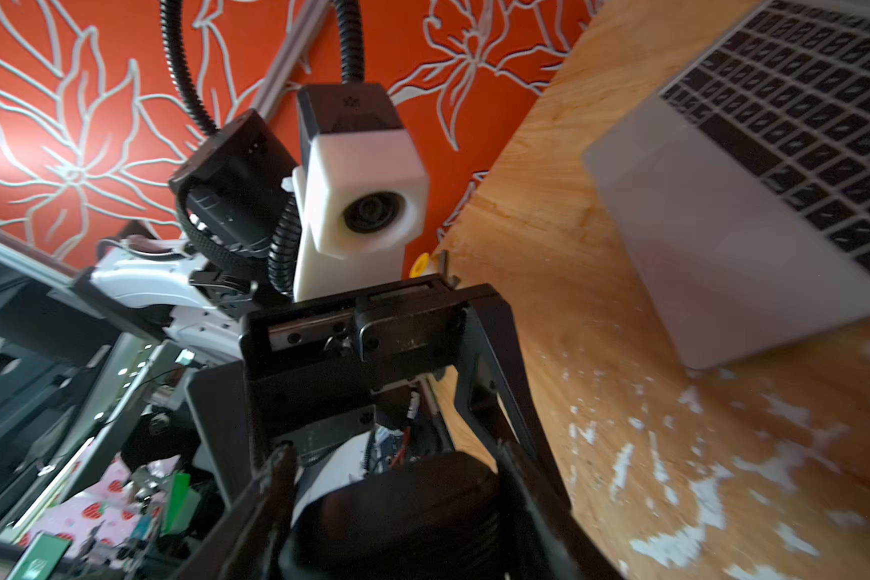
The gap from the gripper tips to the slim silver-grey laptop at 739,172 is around 33 cm.
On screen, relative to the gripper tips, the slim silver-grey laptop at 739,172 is higher.
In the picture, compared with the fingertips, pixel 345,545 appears lower.
